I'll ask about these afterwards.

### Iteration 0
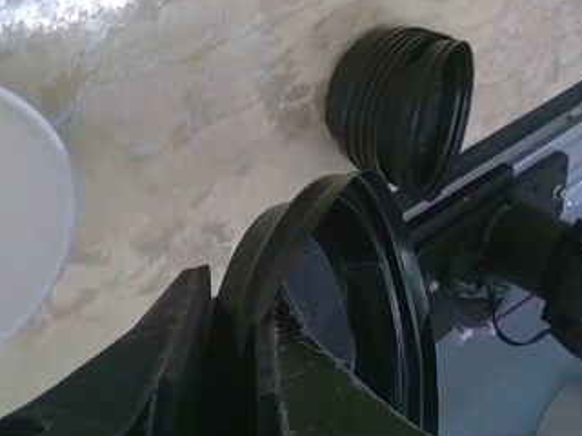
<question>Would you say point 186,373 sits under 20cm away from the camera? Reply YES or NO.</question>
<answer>YES.</answer>
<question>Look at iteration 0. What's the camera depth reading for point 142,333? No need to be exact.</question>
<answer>10cm.</answer>

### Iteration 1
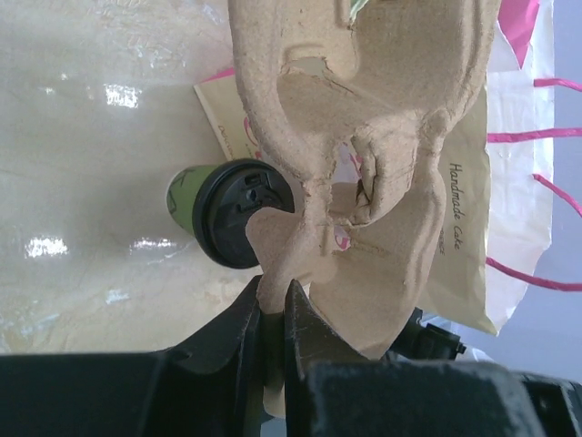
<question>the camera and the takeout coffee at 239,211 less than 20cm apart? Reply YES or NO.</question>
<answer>NO.</answer>

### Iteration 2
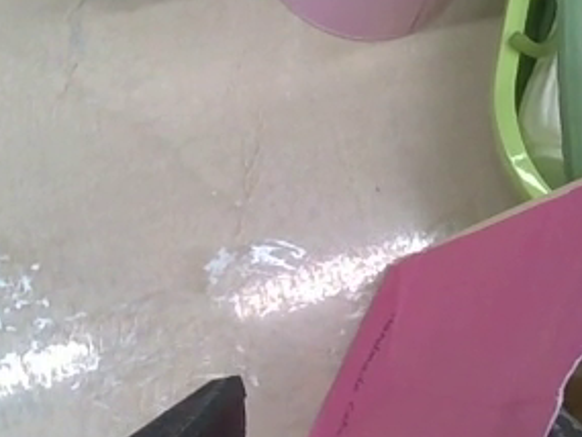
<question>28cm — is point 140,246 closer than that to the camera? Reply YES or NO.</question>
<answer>NO.</answer>
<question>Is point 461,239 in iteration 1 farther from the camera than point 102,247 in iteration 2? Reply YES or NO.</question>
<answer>NO.</answer>
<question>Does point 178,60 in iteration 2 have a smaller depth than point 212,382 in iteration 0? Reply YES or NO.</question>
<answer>NO.</answer>
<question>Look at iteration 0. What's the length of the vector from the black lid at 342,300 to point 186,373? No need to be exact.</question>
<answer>8cm.</answer>
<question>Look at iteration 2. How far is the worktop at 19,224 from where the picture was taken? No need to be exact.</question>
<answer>37cm.</answer>
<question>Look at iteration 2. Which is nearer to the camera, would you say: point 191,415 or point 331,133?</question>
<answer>Point 191,415.</answer>
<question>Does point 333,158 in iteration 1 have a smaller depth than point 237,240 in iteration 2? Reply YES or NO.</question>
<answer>YES.</answer>
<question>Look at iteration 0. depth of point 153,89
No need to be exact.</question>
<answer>33cm.</answer>
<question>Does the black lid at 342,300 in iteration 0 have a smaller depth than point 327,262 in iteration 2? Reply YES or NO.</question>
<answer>YES.</answer>
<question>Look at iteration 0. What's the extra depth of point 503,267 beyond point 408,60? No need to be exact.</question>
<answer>18cm.</answer>
